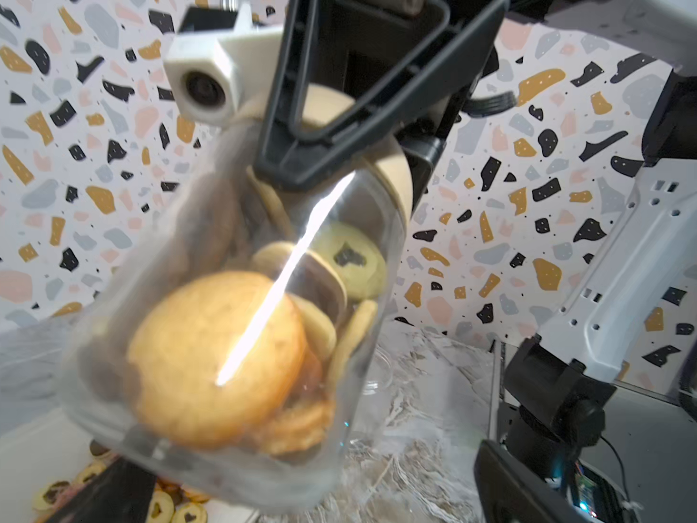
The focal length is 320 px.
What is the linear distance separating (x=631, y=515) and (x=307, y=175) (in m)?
0.504

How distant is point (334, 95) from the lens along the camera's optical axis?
96 millimetres

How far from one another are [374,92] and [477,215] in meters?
0.627

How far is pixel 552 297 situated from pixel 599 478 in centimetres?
31.6

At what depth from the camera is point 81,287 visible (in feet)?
1.924

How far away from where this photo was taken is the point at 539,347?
373 mm

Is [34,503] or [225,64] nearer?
[225,64]

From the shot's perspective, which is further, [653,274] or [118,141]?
[118,141]

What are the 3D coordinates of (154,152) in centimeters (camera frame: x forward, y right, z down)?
(67.0, -42.8, -22.3)

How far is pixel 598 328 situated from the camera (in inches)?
13.35

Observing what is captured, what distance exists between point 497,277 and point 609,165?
0.240m

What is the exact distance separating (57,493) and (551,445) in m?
0.500

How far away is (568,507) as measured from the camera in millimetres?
72

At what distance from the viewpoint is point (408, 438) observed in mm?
412

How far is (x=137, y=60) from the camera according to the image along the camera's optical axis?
1.986 ft

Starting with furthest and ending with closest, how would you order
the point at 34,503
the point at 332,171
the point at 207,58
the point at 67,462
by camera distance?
the point at 67,462 > the point at 34,503 > the point at 207,58 > the point at 332,171

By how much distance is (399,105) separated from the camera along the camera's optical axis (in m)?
0.087

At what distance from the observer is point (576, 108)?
1.899ft

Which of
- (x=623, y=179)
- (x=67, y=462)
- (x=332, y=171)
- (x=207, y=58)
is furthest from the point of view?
(x=623, y=179)

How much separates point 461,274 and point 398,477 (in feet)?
1.422

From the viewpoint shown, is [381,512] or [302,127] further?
[381,512]

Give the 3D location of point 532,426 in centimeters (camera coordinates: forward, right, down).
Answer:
(37.5, 20.5, 17.4)

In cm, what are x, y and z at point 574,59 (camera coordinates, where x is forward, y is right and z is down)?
(56.7, 35.5, -29.9)
